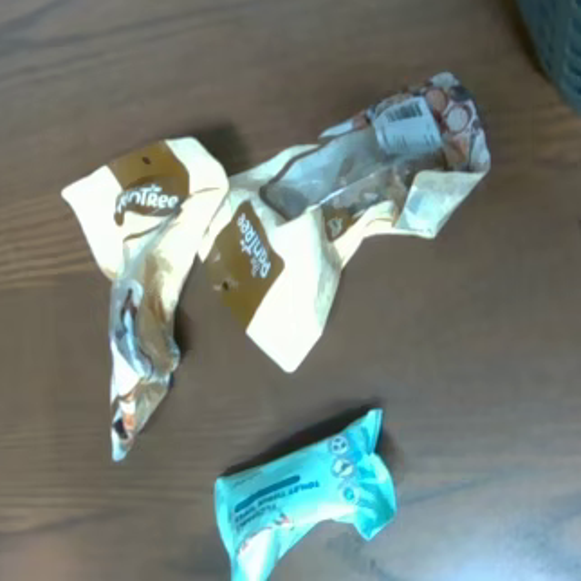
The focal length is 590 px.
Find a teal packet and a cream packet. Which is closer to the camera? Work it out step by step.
Teal packet: at (322, 484), depth ≈ 33.9 cm
Cream packet: at (381, 181), depth ≈ 37.6 cm
Comparison: 33.9 < 37.6
Closer: teal packet
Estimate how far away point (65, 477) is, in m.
0.445
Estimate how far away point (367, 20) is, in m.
0.451
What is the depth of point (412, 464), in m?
0.370
